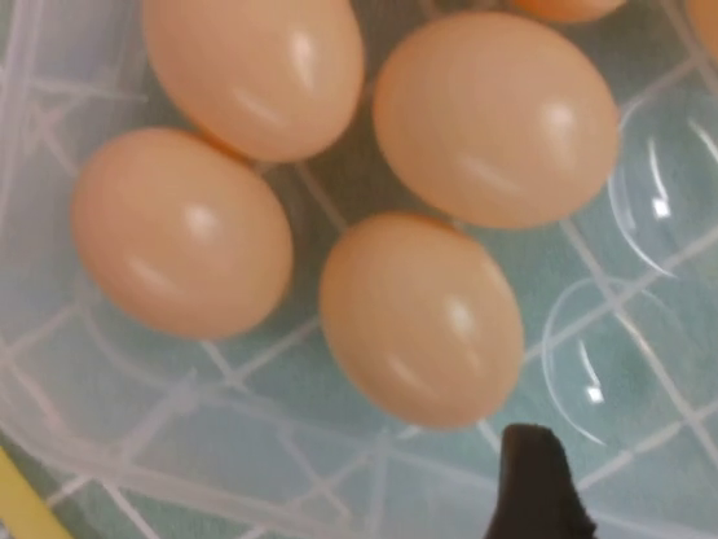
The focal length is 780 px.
(1) Can the hand, opened 6 centimeters, get around the egg at [421, 314]?
Solution: yep
(2) How much distance separates the camera from the egg at [421, 314] (centimetres)?
Solution: 17
